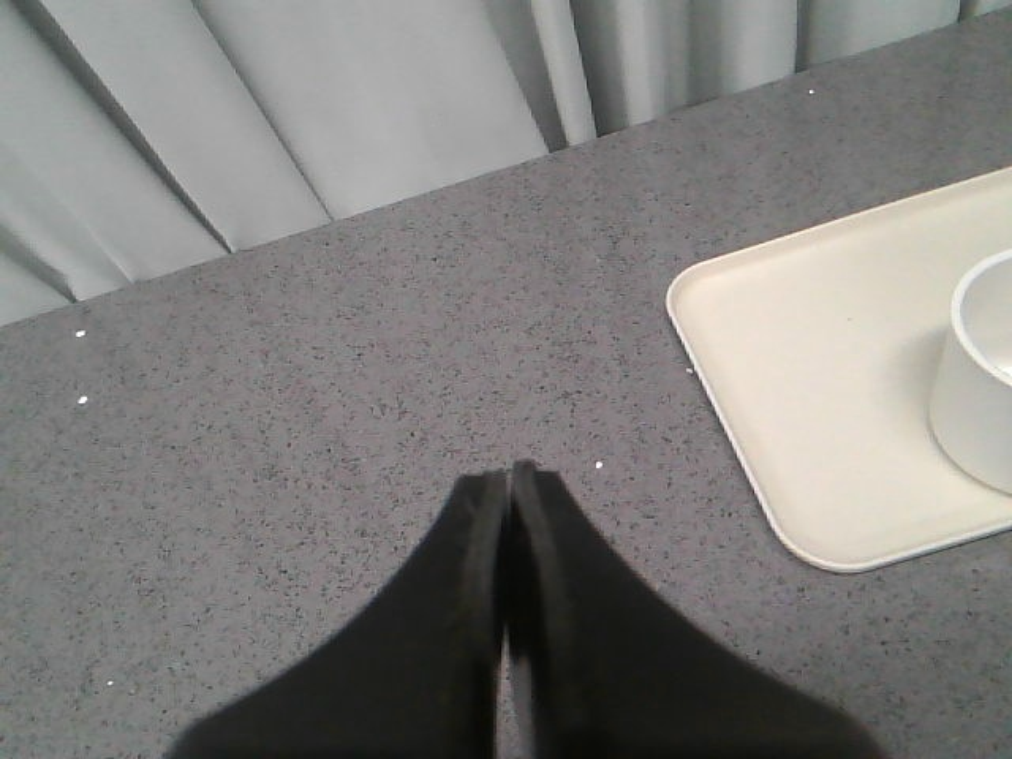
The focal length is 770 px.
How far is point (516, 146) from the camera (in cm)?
63.7
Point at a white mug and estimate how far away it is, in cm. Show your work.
Pixel: (971, 396)
Edges: (970, 269), (970, 475)
Span in pixels = 475 - 269 = 206 px
Real span ≈ 10.2 cm
Distance = focal length * real span / span in pixels = 770 * 10.2 / 206 = 38.1 cm
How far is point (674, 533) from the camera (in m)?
0.411
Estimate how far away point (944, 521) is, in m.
0.381
